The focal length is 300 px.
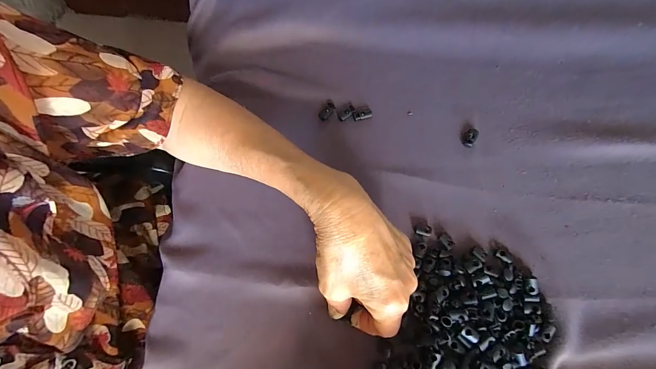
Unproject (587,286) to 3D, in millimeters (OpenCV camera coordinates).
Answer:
(236, 92, 275)

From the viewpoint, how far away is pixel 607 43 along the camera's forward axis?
1.193 ft

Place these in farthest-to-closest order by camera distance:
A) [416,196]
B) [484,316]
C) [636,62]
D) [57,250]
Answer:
[636,62] → [416,196] → [484,316] → [57,250]

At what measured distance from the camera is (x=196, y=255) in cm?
28.2

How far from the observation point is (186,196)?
0.305 m

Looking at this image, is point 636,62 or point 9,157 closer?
point 9,157

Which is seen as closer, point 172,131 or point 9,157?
point 9,157

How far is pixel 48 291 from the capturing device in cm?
19.3

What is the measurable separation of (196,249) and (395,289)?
0.614 feet

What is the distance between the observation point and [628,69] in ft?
1.150

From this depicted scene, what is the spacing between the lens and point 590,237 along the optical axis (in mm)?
291

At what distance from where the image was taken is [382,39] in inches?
14.50

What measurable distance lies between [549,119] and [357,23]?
0.246 m

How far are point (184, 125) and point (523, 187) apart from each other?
333mm

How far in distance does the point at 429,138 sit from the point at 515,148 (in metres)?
0.091

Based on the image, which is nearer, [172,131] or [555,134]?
[172,131]

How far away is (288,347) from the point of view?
263 mm

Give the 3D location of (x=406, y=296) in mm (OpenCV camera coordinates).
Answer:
(54, 77, 207)

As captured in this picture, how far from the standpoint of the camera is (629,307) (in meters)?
0.270

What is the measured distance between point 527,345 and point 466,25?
1.175 ft

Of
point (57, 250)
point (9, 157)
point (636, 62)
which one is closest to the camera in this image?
point (9, 157)

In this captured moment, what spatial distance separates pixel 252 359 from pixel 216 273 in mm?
81

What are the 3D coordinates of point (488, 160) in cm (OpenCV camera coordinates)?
(16.9, -2.6, 31.7)
